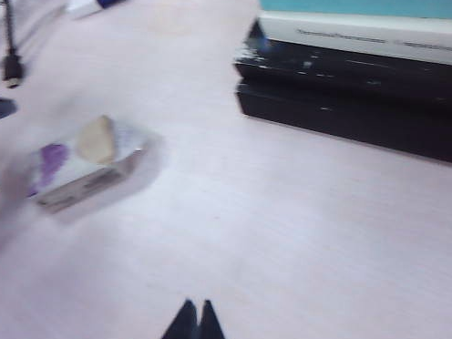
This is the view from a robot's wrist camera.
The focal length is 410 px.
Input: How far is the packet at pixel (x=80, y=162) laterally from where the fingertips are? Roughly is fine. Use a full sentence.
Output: The off-center distance of the packet at pixel (x=80, y=162) from the gripper centerline is 120 millimetres left.
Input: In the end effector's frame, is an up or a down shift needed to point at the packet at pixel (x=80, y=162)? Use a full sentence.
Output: In the end effector's frame, pointing straight at the packet at pixel (x=80, y=162) requires the gripper to move down.
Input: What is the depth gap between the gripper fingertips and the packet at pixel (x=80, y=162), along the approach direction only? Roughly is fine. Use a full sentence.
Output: The forward distance from the fingertips along the tool axis to the packet at pixel (x=80, y=162) is 206 millimetres.
